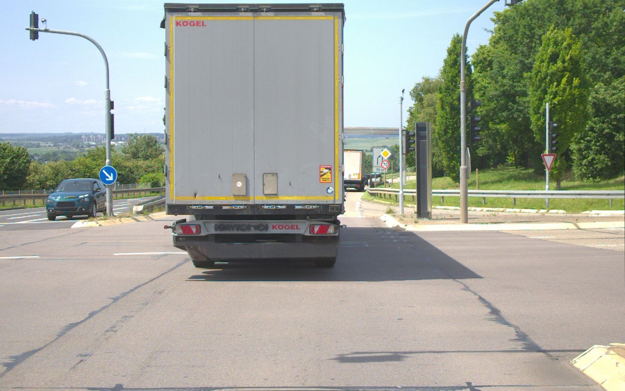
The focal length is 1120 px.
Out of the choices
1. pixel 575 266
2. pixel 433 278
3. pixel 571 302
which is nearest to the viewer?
pixel 571 302

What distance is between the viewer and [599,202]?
48.2 m

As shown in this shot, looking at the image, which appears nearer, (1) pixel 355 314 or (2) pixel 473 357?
(2) pixel 473 357

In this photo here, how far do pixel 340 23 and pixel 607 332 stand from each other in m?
5.90

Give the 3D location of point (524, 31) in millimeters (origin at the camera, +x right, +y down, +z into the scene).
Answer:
(13277, -9807, 69007)

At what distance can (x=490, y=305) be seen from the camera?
528 inches

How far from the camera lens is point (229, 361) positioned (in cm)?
914

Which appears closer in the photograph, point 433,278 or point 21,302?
point 21,302

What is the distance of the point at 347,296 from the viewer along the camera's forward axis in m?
14.6

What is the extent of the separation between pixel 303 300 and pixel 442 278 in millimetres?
3888

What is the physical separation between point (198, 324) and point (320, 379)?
11.2 feet

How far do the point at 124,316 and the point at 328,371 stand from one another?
4.08 meters

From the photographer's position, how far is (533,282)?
16.6 meters

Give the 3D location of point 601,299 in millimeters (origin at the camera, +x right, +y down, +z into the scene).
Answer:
(3701, 1361, 14188)

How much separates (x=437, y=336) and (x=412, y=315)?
65.0 inches

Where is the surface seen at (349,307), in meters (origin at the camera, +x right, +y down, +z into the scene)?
(0.46, 1.36, 13.13)

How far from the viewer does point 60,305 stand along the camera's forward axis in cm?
1329

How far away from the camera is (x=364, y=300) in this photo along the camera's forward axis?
14.0m

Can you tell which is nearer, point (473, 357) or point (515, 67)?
point (473, 357)

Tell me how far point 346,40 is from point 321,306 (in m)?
3.95

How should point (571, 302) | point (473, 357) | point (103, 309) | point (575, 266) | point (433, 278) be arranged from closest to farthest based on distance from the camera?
point (473, 357), point (103, 309), point (571, 302), point (433, 278), point (575, 266)

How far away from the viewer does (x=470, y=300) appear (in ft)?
45.6

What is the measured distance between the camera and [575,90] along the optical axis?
2058 inches
